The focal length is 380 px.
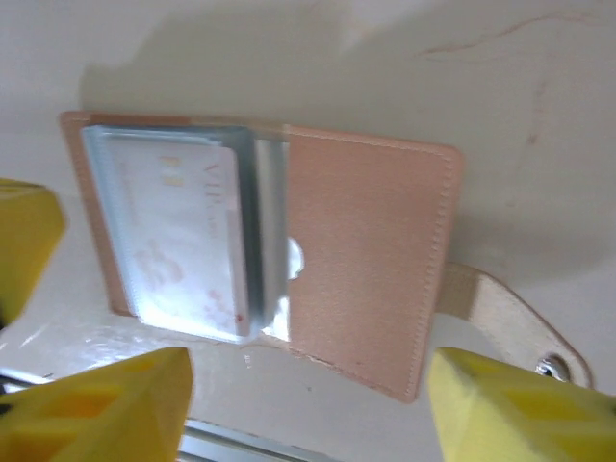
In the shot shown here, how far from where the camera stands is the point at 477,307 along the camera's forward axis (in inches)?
6.00

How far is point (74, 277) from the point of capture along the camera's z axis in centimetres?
20.6

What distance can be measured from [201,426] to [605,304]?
0.23 meters

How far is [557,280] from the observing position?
0.14 metres

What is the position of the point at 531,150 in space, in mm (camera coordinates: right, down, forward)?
(74, -26, 123)

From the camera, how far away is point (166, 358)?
3.24 inches

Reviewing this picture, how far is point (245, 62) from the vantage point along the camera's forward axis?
13.2cm

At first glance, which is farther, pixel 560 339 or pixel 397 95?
pixel 560 339

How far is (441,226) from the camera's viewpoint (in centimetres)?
11.9

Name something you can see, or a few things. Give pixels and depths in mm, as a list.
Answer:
- holder [366, 260]: 137 mm

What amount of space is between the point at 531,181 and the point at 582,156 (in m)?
0.02

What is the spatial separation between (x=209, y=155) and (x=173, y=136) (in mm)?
15

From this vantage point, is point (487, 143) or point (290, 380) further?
point (290, 380)

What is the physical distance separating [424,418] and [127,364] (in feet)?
0.52

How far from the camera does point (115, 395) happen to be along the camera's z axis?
0.07 metres

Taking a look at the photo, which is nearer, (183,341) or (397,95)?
(397,95)

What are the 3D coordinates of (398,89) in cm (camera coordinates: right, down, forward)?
(3.1, -4.7, 12.4)

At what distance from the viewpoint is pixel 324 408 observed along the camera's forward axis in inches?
8.00
